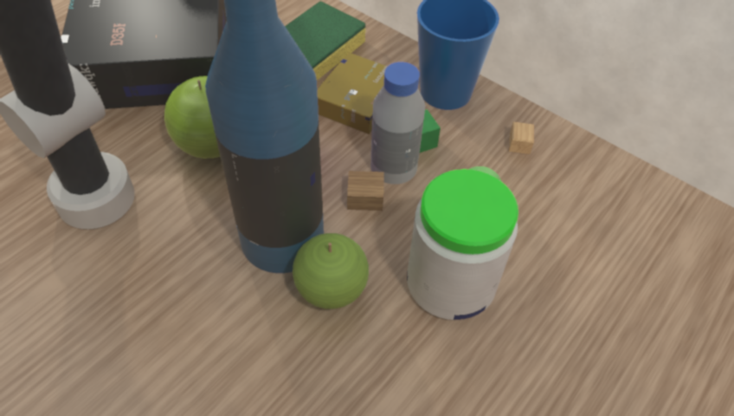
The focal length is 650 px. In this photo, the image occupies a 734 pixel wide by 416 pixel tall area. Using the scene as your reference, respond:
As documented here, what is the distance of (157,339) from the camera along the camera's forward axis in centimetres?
52.9

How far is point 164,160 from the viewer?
0.646 metres

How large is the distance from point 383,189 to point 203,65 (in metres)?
0.228

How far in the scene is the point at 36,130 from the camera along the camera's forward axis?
489 millimetres

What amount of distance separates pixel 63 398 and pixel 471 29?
1.681 feet

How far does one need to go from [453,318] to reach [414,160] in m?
0.161

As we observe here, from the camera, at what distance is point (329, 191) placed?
2.060ft

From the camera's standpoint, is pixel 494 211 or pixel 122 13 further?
pixel 122 13

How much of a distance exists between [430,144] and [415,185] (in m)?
0.050

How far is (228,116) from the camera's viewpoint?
425 mm

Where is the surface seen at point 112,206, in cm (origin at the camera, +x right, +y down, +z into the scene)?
(-22.9, -0.1, 58.1)

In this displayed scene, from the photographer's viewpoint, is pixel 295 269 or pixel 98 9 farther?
pixel 98 9

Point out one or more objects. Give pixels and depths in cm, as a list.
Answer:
- block (365, 191): 60.2 cm
- bottle (397, 124): 57.0 cm
- sponge (325, 35): 73.0 cm

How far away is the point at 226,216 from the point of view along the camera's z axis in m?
0.607

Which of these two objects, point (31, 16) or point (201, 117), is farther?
point (201, 117)

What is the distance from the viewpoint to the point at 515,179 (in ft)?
2.108

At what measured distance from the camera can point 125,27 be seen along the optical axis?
67.6 cm

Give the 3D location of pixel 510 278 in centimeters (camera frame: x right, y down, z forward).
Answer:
(12.7, 6.2, 57.2)
